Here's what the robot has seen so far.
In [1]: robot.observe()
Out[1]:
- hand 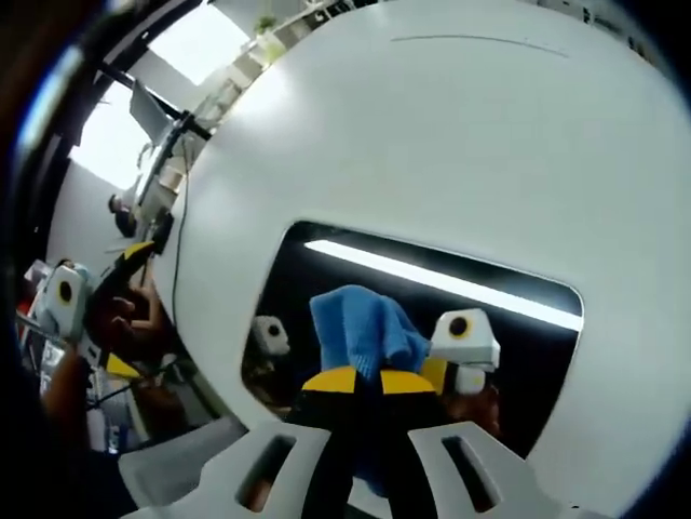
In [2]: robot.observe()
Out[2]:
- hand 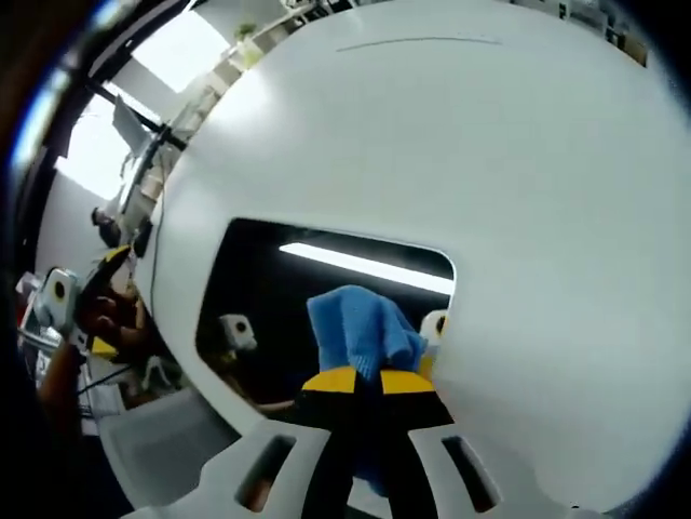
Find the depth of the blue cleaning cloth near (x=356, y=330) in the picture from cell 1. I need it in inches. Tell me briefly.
Its depth is about 4.3 inches.
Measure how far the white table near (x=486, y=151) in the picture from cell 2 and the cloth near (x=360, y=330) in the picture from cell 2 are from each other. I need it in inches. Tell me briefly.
Just about 6.2 inches.
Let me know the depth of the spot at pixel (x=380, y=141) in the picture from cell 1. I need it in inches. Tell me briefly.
The camera is 7.1 inches from the spot at pixel (x=380, y=141) in the picture from cell 1.
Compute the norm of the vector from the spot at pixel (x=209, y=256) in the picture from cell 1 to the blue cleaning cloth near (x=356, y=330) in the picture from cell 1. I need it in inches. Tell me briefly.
Around 9.7 inches, point to point.
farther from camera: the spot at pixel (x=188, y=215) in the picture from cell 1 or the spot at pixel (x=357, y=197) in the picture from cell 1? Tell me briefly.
The spot at pixel (x=188, y=215) in the picture from cell 1 is more distant.
